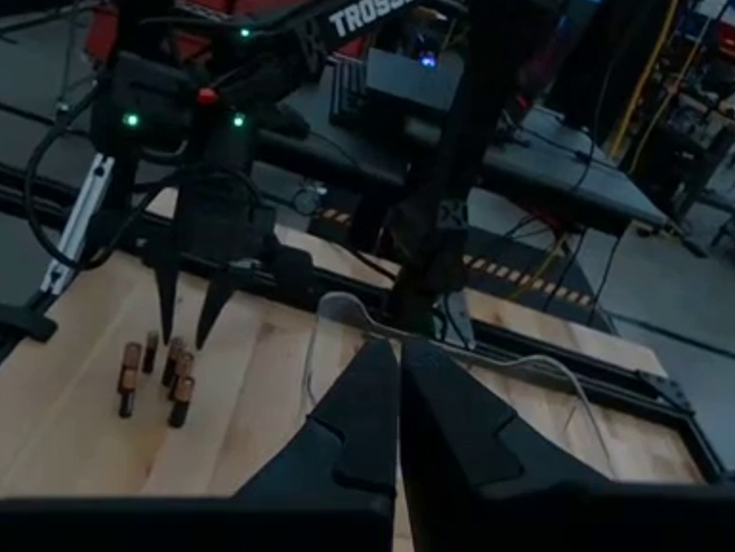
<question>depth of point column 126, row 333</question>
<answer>I'd estimate 58.0 cm.</answer>
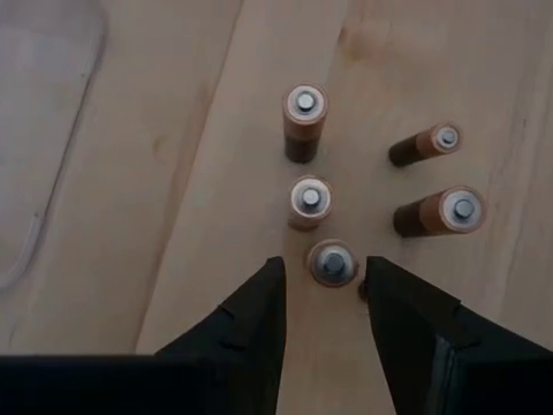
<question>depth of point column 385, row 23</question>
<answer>I'd estimate 16.4 cm.</answer>
